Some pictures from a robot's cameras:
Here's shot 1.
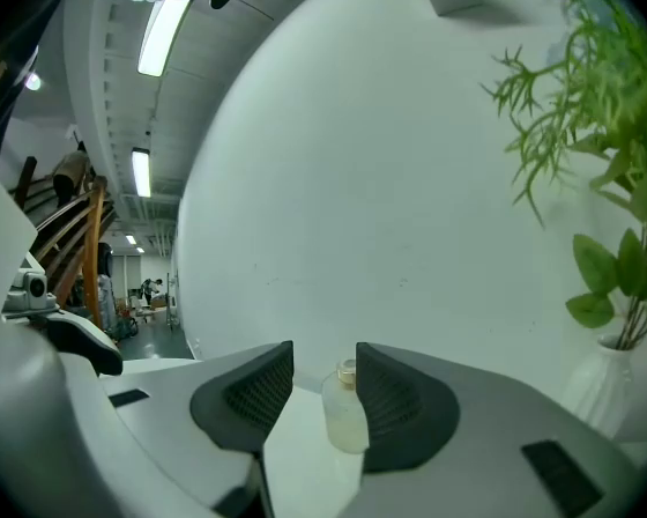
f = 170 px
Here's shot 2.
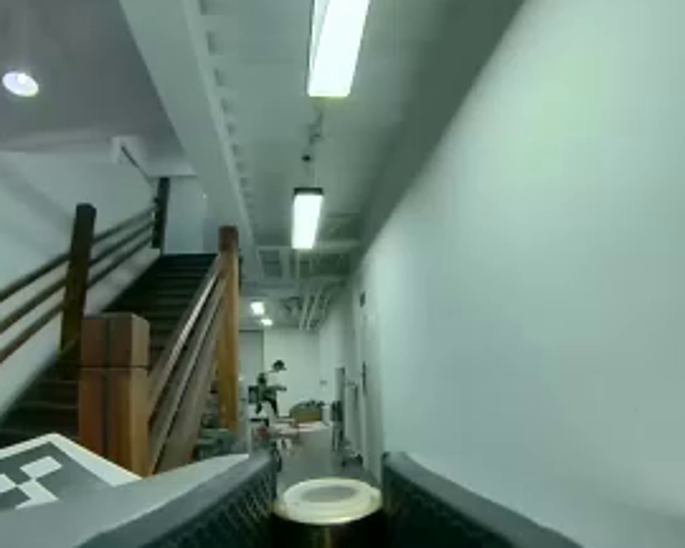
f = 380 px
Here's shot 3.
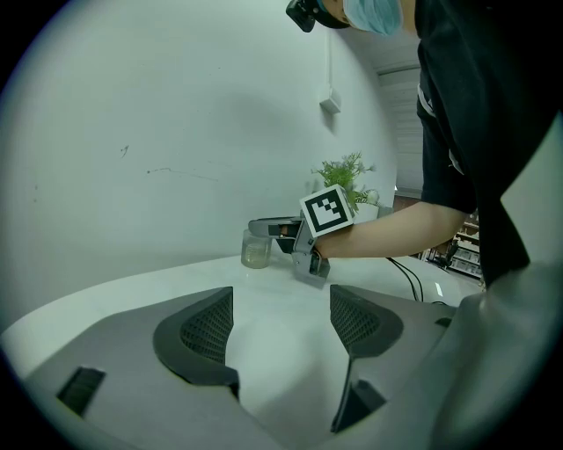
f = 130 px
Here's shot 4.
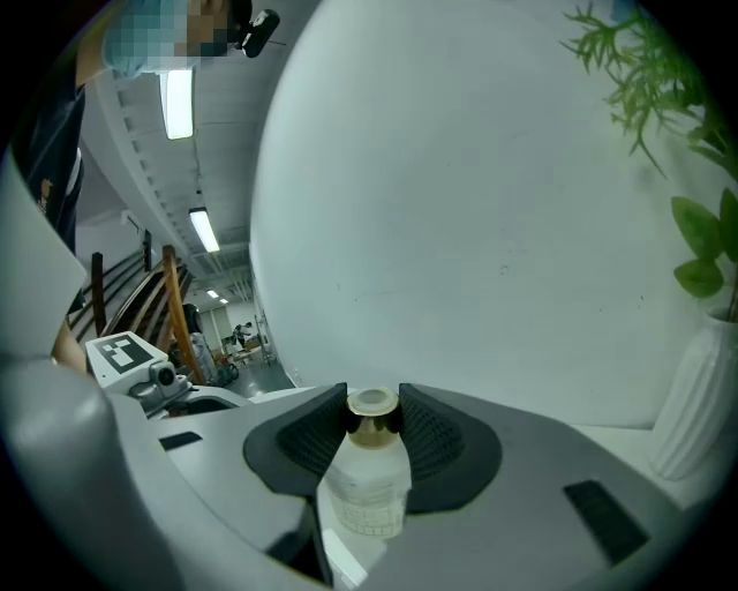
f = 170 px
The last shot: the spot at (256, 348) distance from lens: 414.6 cm
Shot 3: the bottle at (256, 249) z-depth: 27.4 cm
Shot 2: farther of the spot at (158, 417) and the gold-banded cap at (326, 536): the spot at (158, 417)
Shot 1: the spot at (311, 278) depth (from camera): 27.5 cm
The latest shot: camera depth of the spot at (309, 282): 58.5 cm
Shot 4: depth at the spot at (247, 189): 206.5 cm
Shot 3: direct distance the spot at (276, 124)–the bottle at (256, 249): 33.5 cm
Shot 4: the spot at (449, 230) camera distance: 17.9 cm
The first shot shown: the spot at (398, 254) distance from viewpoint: 18.1 cm
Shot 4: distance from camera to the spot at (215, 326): 364.4 cm
